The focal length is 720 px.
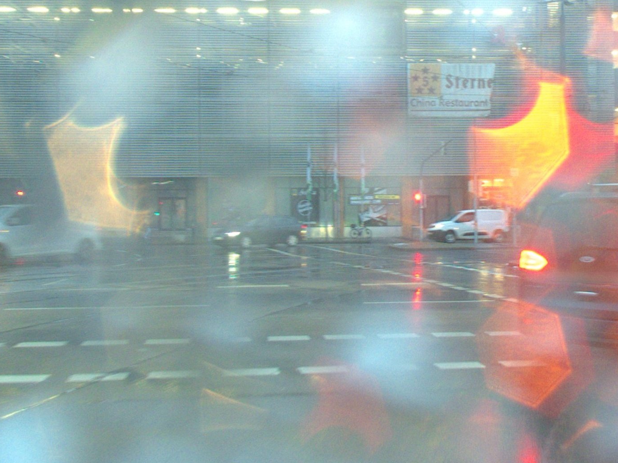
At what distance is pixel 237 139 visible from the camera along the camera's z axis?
185 ft

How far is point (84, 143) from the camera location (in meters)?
56.6

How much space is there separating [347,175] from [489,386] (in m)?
49.5

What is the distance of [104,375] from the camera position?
6822 mm

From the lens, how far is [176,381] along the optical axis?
22.0 feet

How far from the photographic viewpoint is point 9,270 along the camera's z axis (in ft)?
76.5

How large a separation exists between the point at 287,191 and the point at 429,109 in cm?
1269

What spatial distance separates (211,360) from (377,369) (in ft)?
5.77

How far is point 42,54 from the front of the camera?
56608 millimetres

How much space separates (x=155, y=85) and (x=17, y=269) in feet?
115

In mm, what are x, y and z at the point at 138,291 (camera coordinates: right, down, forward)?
(-3287, 1102, 14290)

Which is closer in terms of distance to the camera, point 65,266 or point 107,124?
point 65,266

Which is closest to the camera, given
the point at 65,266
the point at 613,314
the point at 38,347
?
the point at 613,314

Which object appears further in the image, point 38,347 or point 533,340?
point 38,347

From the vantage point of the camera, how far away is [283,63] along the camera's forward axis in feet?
184

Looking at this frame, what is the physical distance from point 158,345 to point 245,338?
986 millimetres

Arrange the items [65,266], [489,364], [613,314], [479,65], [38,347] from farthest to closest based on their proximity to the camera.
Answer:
[479,65]
[65,266]
[38,347]
[489,364]
[613,314]

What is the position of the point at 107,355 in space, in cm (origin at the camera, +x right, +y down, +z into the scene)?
(-216, 127, 798)

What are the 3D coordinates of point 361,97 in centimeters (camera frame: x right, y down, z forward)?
(407, -1002, 5609)

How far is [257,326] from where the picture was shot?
9.63 m

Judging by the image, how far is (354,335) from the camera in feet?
28.7

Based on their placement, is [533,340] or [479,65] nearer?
[533,340]

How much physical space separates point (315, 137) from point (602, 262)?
165 feet
